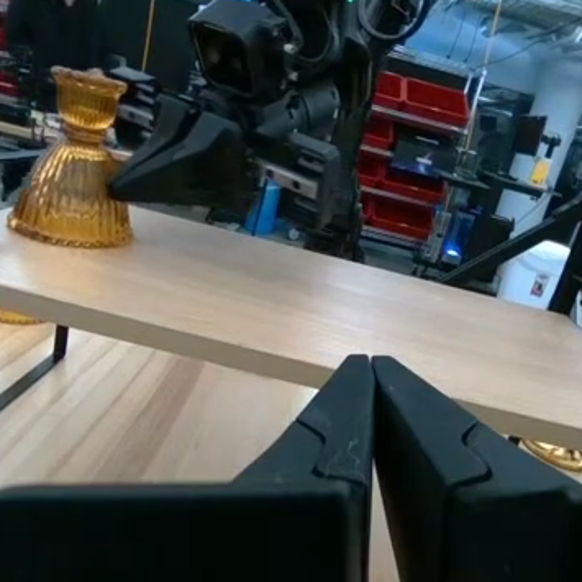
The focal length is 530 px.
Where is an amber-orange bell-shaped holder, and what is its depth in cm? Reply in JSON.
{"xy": [66, 213], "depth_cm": 29.2}
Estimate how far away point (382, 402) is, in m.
0.087
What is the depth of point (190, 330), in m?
0.231
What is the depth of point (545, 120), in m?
3.702
